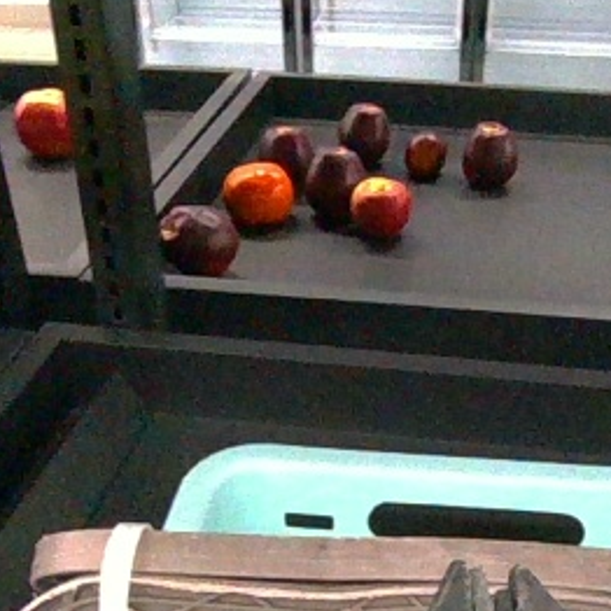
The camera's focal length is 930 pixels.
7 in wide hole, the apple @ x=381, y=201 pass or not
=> yes
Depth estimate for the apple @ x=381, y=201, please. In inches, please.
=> 44.7
